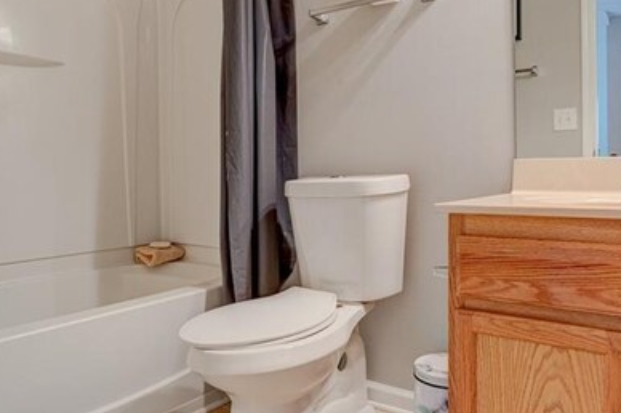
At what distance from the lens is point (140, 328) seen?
5.40ft

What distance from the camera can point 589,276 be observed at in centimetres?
92

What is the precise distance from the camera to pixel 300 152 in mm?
1990

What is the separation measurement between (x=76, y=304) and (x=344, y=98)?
142 cm

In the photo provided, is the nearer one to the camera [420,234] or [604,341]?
[604,341]

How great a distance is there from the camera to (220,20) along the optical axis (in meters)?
2.21

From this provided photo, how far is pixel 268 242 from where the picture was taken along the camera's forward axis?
1.85 meters

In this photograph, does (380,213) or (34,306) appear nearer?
(380,213)

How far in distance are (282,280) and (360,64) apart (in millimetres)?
886

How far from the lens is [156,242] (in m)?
2.43

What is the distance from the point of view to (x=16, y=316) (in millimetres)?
2004

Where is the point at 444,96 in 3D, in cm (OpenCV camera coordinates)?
(46, -38, 159)

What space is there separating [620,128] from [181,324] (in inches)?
61.1

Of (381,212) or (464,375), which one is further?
(381,212)

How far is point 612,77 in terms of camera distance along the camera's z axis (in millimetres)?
1348

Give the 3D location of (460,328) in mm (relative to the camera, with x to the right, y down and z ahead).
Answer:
(347, 280, 1101)

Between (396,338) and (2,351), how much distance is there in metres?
1.19

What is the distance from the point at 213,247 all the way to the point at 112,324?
0.76 m

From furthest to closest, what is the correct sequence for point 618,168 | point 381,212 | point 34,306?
point 34,306
point 381,212
point 618,168

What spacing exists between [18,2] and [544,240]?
211 centimetres

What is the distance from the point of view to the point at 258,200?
180 centimetres

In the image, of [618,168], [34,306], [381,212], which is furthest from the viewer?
[34,306]

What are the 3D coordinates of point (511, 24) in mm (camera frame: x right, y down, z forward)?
(640, -578, 1446)
